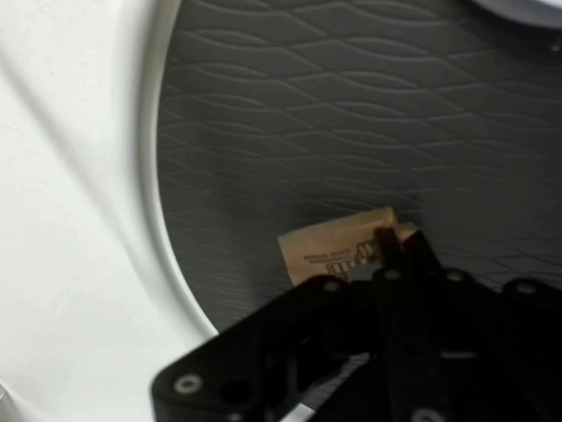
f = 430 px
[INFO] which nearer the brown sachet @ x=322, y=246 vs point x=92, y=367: the brown sachet @ x=322, y=246
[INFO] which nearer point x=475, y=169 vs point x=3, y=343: point x=475, y=169
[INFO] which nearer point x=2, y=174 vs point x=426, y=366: point x=426, y=366
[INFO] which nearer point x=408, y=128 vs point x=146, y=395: point x=146, y=395
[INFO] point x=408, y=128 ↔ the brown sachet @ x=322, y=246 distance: 55 mm
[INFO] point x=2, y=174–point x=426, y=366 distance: 206 mm
